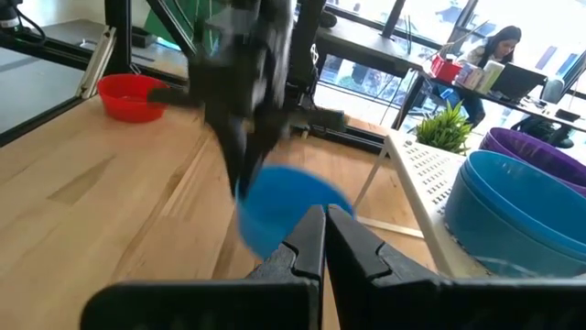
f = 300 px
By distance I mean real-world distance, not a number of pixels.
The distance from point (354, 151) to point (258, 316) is 661 millimetres.
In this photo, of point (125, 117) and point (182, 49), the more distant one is point (182, 49).
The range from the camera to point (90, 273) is 292 millimetres.
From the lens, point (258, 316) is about 35 millimetres away.
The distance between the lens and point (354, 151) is 680 millimetres.
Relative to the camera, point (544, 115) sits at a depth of 2450 millimetres.
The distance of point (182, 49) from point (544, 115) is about 2941 millimetres.
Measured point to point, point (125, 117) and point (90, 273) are 308 millimetres apart.
